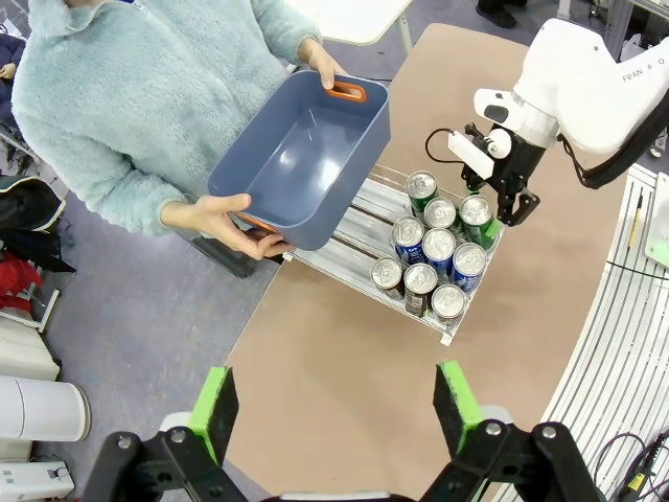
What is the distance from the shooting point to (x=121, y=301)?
2039mm

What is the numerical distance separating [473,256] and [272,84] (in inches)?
18.88

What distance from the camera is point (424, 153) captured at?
2.522ft

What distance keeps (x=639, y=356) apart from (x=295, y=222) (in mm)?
792

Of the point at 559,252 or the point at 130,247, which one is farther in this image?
the point at 130,247

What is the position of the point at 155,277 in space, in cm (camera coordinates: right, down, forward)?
(-106.0, 14.2, 201.5)

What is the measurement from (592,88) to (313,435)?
71.5 centimetres

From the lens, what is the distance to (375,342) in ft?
2.247

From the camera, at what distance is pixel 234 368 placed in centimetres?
74.9

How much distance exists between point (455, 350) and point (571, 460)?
23.45 inches

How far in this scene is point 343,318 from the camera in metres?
0.715

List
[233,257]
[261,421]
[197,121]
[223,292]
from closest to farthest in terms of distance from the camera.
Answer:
1. [197,121]
2. [261,421]
3. [233,257]
4. [223,292]

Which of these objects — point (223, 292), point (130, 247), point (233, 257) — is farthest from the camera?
point (130, 247)

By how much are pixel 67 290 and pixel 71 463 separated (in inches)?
49.19

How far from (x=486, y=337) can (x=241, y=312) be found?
4.534 ft

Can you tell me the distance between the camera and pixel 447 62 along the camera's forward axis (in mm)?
827

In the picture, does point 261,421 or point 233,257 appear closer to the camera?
point 261,421

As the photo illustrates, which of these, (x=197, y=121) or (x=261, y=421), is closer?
(x=197, y=121)

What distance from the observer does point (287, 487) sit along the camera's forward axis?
0.640 metres

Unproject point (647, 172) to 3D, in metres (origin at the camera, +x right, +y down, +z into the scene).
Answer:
(0.816, -0.213, 0.727)

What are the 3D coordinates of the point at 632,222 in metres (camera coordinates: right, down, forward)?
(0.722, -0.076, 0.713)

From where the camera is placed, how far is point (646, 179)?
72.3 centimetres

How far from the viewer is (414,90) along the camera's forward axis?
82.6cm
